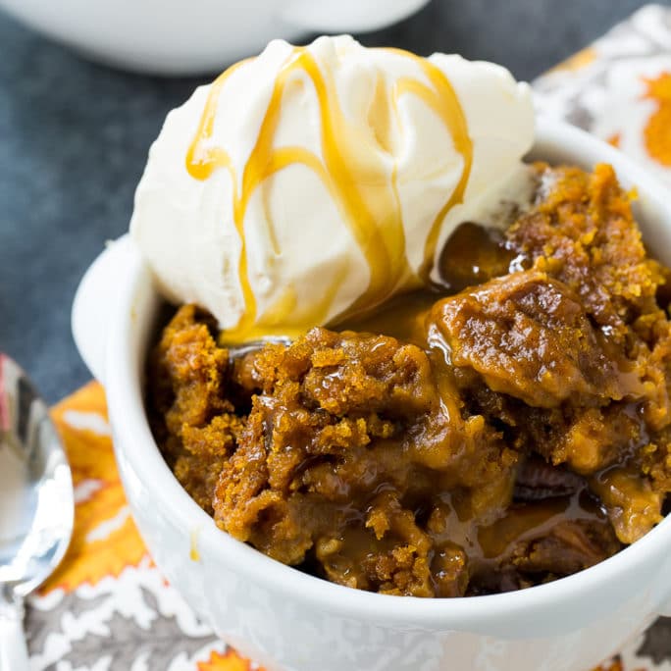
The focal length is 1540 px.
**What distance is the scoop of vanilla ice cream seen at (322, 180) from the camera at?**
~24 centimetres.

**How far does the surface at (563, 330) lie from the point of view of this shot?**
~23 centimetres.

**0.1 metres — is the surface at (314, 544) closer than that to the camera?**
No.

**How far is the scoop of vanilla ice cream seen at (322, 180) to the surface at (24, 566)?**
~10 centimetres.

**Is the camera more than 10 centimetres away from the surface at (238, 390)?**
Yes.

